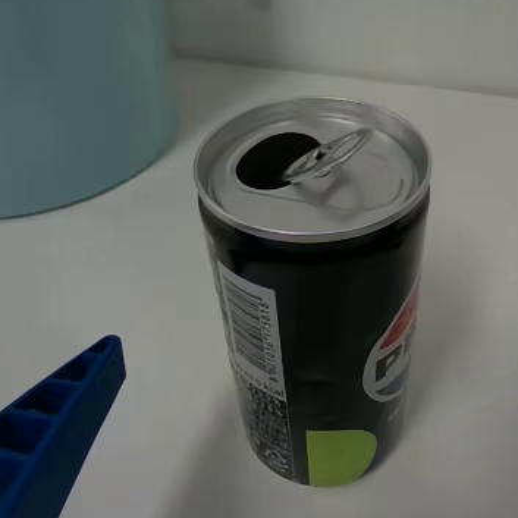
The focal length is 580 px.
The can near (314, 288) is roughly 5 cm across.
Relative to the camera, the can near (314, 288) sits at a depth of 12 cm.
